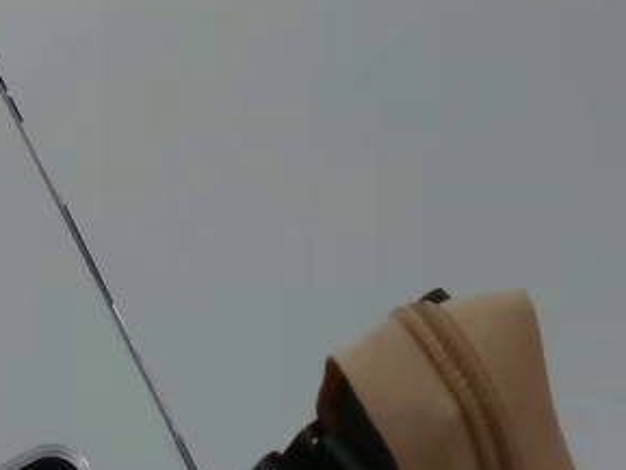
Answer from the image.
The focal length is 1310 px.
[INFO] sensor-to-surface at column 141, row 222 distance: 73.3 cm
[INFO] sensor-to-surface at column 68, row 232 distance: 72.6 cm
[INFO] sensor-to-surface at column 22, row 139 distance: 71.9 cm
